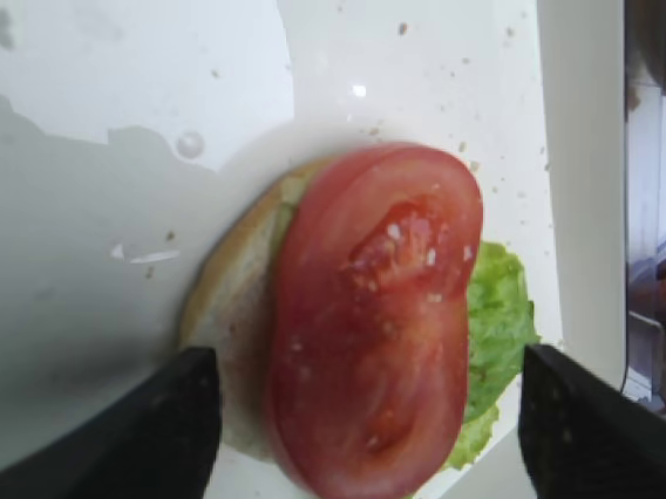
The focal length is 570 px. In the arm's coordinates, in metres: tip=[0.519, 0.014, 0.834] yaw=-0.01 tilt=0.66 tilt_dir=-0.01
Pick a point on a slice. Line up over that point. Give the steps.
Slice: at (373, 322)
Where the gripper would land: (333, 358)
Offset right in the picture ~ 0.014 m
Offset up in the picture ~ 0.004 m
Picture right, in the arm's axes = (cos(yaw), sin(yaw)) = (cos(-0.01), sin(-0.01)) = (1.000, -0.010)
Picture up, in the arm's axes = (-sin(yaw), cos(yaw)) = (0.010, 1.000)
Move = offset right * picture right + offset up * picture up = 0.014 * (1.000, -0.010) + 0.004 * (0.010, 1.000) = (0.014, 0.004) m
Target = tip + move = (0.519, 0.014) + (0.014, 0.004) = (0.533, 0.018) m
Length of the move = sqrt(0.014**2 + 0.004**2) = 0.015 m
Lined up already (within 0.02 m)? 0.015 < 0.02, so yes
